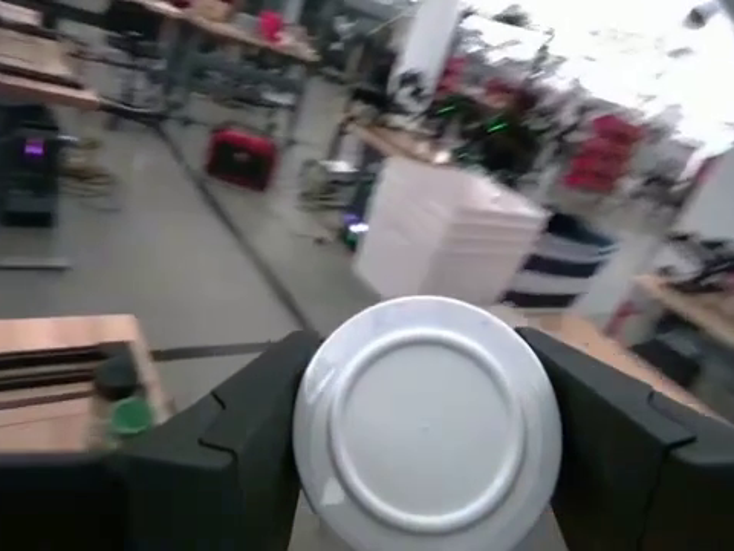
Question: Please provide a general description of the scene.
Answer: In the foreground, a round white object with a raised ring on its face is positioned between two black gripper fingers. Behind it is a blurred, cluttered room with wooden-topped tables, a grey floor, a stack of white material and several red items. A green round object is visible near the edge of a wooden surface on the left.

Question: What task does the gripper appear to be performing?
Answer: The gripper appears to be holding a round white object, possibly to carry or move it.

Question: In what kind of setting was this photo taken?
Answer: The photo was taken in a large indoor space resembling a workshop or laboratory, with a grey floor and several worktables.

